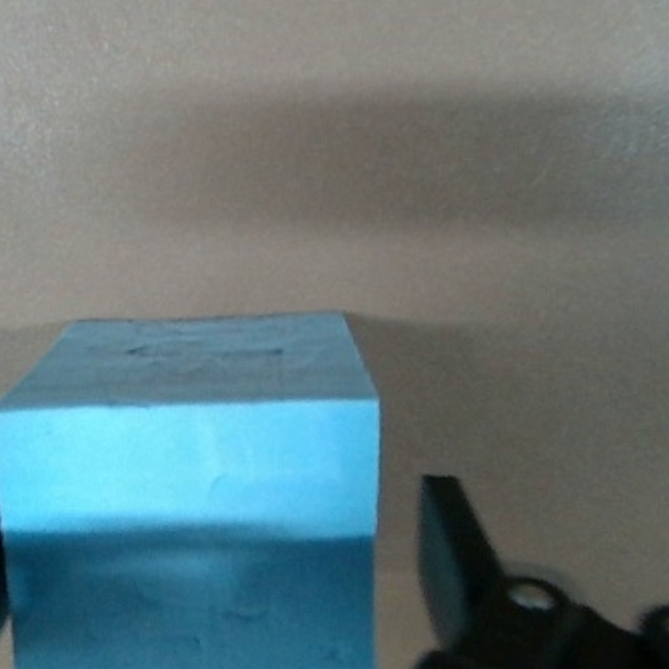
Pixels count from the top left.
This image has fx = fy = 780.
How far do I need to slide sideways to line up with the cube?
0.3 centimetres left
